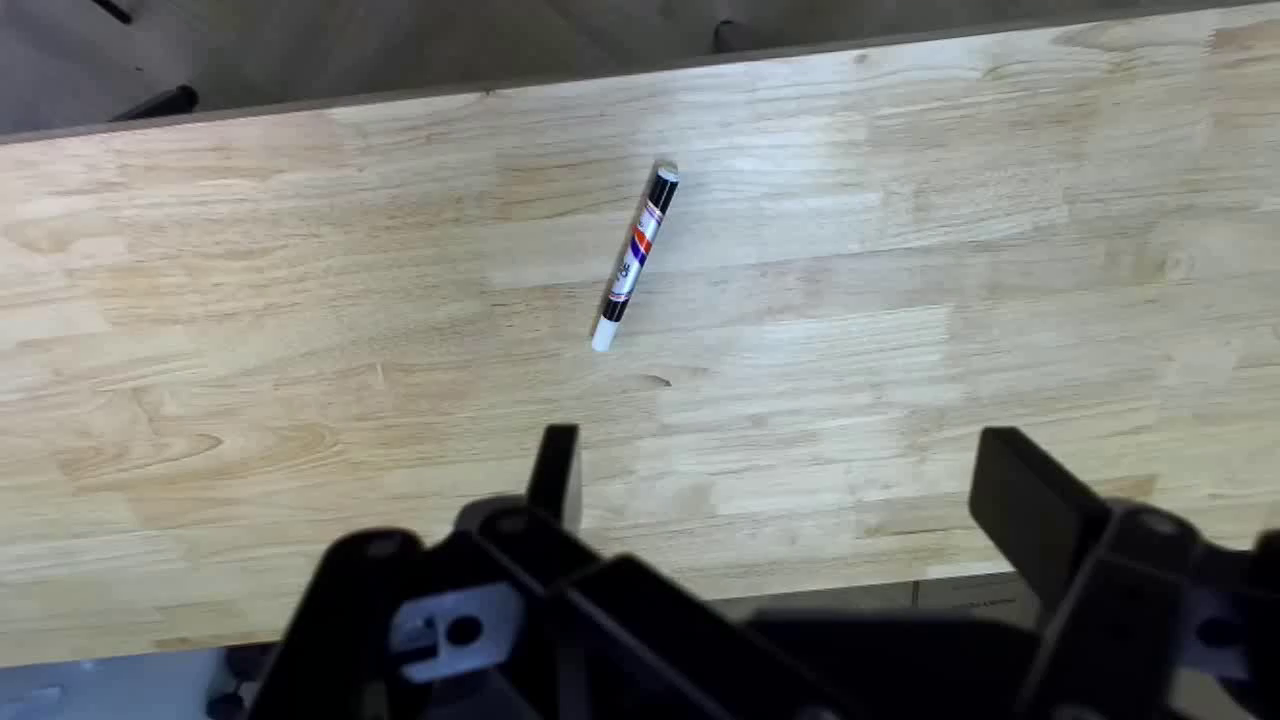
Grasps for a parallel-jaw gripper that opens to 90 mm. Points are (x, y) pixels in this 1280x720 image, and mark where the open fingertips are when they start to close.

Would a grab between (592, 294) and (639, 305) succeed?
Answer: Yes

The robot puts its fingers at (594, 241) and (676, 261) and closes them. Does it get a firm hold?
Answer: Yes

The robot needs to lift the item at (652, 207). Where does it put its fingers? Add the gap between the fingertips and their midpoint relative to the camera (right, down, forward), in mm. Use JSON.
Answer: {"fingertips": [[608, 253], [653, 268]], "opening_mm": 34, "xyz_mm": [-10, -74, 523]}

